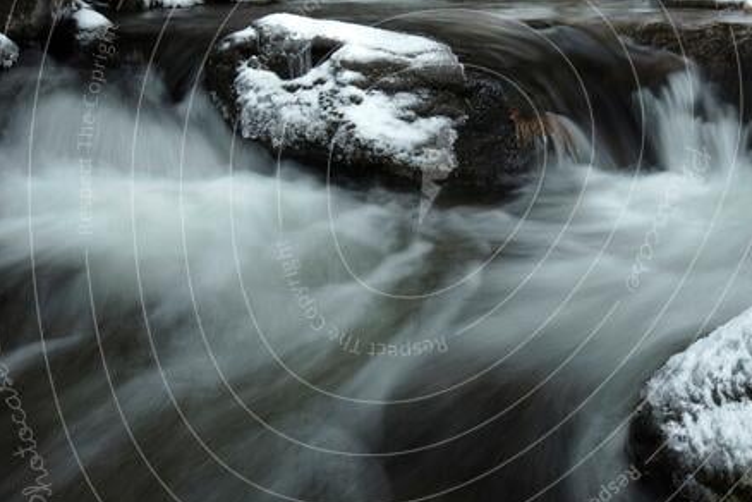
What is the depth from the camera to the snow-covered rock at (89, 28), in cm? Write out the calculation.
Opposite edges: (73, 25), (114, 25)
Real size parallel to the image plane ≈ 24.5 cm
Apparent size = 114 − 73 = 41 px
Focal length ≈ 740 px
Distance from the camera = focal length × real size / apparent size = 740 × 24.5 / 41 = 442.2 cm
